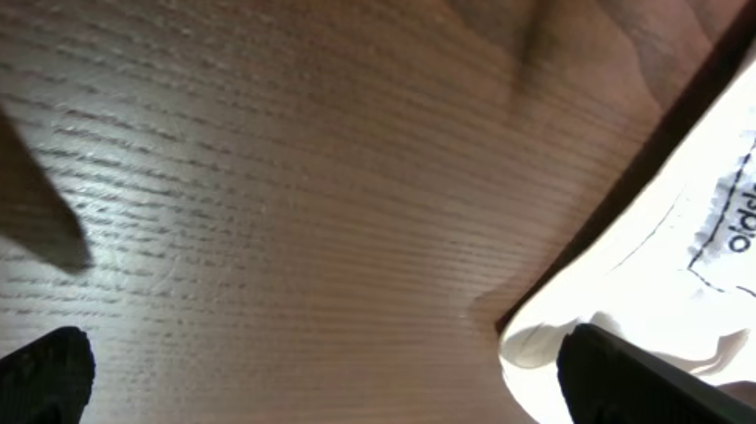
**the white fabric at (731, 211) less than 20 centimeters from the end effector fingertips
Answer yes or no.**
yes

